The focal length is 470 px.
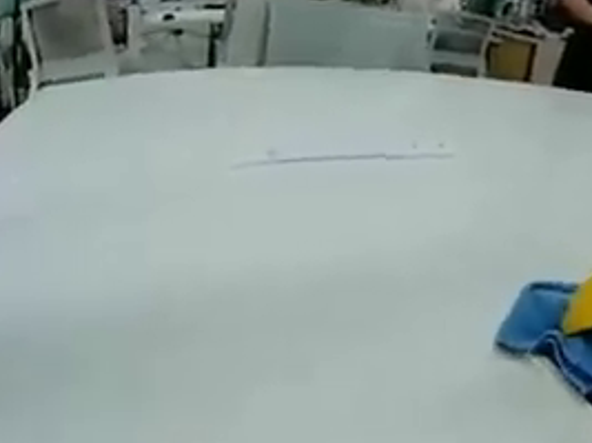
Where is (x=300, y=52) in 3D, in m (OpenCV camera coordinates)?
(-0.015, -0.463, 1.257)

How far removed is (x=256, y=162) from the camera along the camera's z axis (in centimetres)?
57.9

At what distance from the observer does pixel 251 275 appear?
366 mm

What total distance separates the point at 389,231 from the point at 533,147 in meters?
0.438

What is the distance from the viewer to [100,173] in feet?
1.851

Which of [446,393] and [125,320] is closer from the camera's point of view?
[446,393]

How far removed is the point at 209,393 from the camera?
0.855 feet

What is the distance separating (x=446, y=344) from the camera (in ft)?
0.947

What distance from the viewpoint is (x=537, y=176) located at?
57.8 centimetres

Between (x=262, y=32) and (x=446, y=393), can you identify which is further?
(x=262, y=32)

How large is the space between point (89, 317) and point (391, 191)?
33.6 cm

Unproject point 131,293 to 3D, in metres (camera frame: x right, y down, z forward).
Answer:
(-0.131, 0.049, 0.348)

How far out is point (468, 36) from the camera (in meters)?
4.020

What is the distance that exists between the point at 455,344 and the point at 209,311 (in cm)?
17.2

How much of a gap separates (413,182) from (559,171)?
0.255 metres

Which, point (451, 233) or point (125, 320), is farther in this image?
point (451, 233)

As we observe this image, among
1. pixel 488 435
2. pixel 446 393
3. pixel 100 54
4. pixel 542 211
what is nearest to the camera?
pixel 488 435

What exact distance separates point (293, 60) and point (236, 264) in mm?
995

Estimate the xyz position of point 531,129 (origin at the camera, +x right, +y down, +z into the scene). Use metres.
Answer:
(0.438, -0.188, 0.814)

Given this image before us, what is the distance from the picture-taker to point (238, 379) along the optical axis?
270 millimetres

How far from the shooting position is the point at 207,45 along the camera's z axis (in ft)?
8.612

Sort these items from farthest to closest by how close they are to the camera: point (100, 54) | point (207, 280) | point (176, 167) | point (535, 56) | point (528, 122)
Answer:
1. point (535, 56)
2. point (100, 54)
3. point (528, 122)
4. point (176, 167)
5. point (207, 280)

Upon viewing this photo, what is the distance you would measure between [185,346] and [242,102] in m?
0.644
